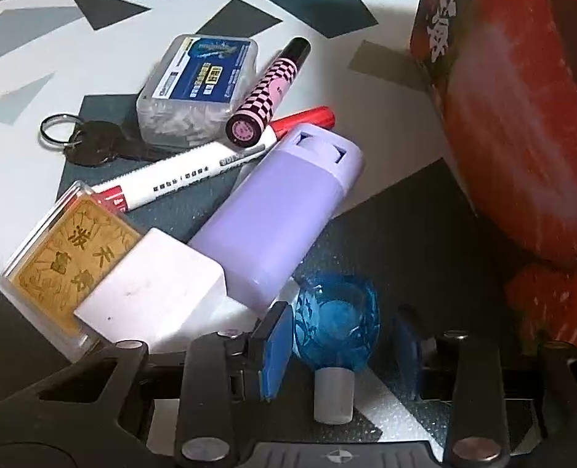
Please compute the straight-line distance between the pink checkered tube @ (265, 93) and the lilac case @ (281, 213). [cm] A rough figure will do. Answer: about 7 centimeters
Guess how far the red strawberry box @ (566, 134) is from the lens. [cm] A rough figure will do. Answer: about 13 centimeters
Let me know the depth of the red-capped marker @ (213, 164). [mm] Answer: about 208 millimeters
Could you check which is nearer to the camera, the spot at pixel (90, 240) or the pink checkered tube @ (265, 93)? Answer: the spot at pixel (90, 240)
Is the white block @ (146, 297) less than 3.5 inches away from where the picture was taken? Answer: no
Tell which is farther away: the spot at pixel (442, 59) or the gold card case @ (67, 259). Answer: the spot at pixel (442, 59)
